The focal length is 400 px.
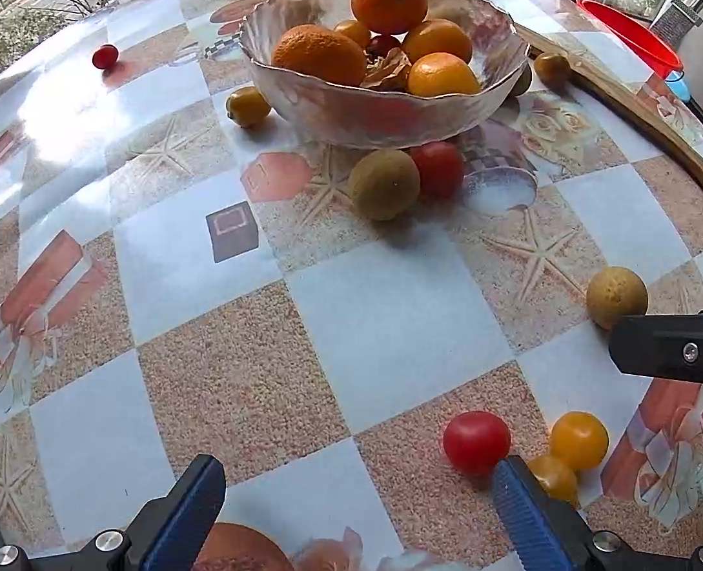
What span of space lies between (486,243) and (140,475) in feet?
0.54

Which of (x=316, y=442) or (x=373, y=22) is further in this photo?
(x=373, y=22)

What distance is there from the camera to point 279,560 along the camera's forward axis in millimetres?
110

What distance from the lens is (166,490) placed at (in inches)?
4.71

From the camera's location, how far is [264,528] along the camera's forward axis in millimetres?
115

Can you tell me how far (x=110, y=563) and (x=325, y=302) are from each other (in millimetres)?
112

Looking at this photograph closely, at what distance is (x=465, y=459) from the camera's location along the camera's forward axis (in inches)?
4.38

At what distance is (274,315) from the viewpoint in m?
0.15

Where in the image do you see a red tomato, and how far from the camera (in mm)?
(438, 168), 152 mm

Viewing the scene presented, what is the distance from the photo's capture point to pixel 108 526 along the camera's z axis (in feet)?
0.37

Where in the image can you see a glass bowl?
(387, 111)

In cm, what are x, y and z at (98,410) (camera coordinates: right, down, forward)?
(-10.3, 4.6, 13.1)

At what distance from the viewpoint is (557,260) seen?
0.15 meters

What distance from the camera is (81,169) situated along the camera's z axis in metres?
0.18

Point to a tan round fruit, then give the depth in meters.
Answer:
(617,299), 0.125 meters

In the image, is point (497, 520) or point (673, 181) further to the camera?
point (673, 181)

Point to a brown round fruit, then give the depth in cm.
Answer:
[385,184], 14.3 cm

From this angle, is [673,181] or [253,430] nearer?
[253,430]

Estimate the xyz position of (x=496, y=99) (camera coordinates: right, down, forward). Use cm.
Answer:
(5.9, -8.0, 14.6)

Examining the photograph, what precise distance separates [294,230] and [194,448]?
9.3cm
